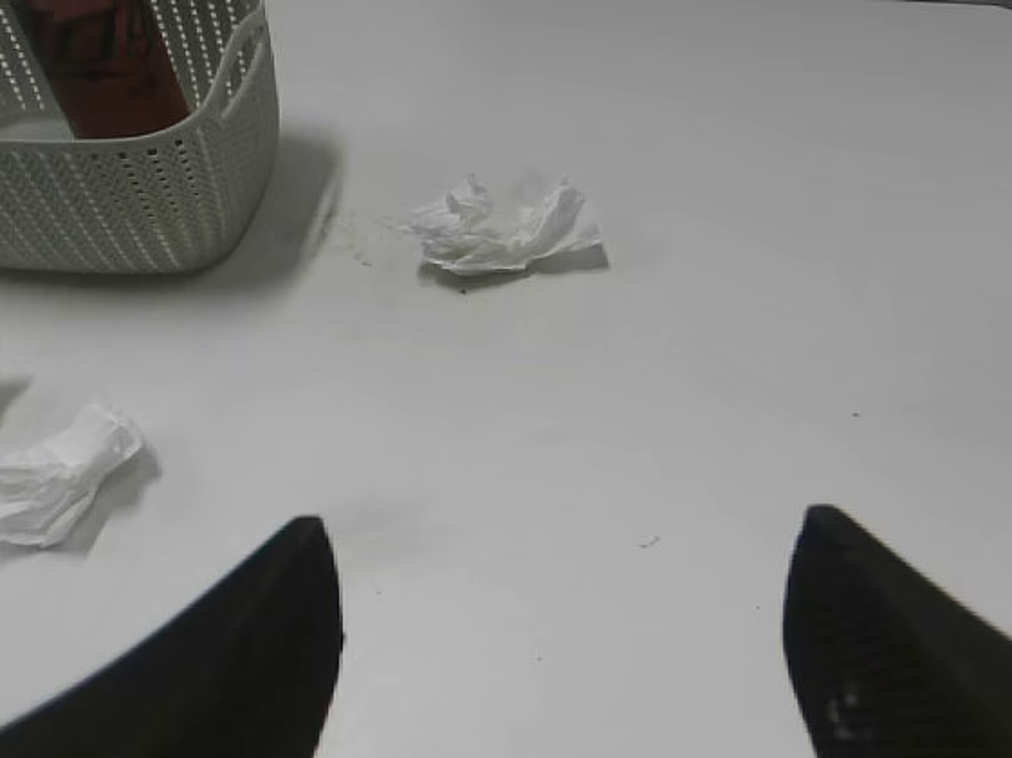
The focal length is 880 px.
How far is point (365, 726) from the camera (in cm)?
31.8
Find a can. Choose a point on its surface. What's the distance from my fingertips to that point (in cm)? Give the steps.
Where the fingertips would meet: at (569, 586), depth ~ 12.1 cm
Can: at (105, 65), depth ~ 39.3 cm
Ahead = object depth - fingertip depth = 39.3 - 12.1 = 27.2 cm
Right of the fingertips ~ -20.6 cm
Down from the fingertips ~ -17.3 cm
Straight-line distance = sqrt(ahead**2 + right**2 + down**2) = sqrt(27.2**2 + (-20.6)**2 + (-17.3)**2) = 38.3 cm
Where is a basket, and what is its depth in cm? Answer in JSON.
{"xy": [143, 197], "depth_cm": 39.1}
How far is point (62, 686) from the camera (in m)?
0.33
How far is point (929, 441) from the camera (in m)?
0.40
